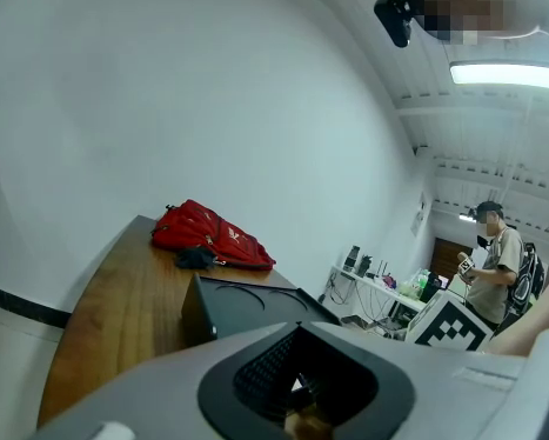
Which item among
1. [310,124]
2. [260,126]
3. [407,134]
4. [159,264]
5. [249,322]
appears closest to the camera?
[249,322]

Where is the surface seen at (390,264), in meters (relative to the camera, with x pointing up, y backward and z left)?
(-0.549, -1.967, -1.504)

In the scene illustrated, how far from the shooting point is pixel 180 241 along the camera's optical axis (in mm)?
516

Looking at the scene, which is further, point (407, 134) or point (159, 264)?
point (407, 134)

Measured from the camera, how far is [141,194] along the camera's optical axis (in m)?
0.710

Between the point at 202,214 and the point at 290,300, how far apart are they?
495mm

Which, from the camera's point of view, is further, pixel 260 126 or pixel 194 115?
pixel 260 126

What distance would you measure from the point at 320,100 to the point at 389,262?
2015mm

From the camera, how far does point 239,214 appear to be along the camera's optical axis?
3.217ft

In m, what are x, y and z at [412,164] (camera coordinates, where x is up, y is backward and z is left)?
(0.885, -2.170, -2.007)

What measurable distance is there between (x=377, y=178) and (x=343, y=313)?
1.483 m

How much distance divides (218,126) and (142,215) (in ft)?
1.797

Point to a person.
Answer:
(497, 260)

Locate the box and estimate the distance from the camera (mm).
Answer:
(254, 305), 258 mm

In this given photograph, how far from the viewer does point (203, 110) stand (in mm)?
771

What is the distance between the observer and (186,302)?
0.249 meters

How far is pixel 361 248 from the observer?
1.767m

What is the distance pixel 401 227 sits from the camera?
202.7 centimetres

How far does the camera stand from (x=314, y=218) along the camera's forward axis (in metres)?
1.289
